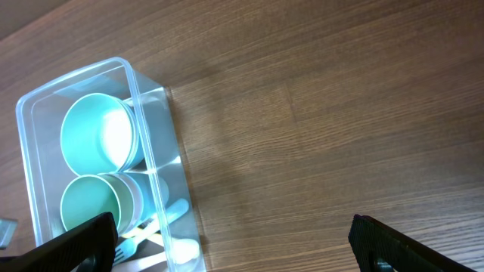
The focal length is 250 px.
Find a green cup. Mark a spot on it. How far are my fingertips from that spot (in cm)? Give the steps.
Where the fingertips would meet: at (239, 225), depth ≈ 9.5 cm
Green cup: at (96, 195), depth ≈ 28.7 cm
Ahead = object depth − fingertip depth = 28.7 − 9.5 = 19.2 cm
Right of the fingertips ≈ -16.9 cm
Down from the fingertips ≈ 3.6 cm
Total distance = √(ahead² + right² + down²) = √(19.2² + (-16.9)² + 3.6²) = 25.8 cm
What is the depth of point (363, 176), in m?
0.30
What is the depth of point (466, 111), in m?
0.28
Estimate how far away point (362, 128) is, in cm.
30.8
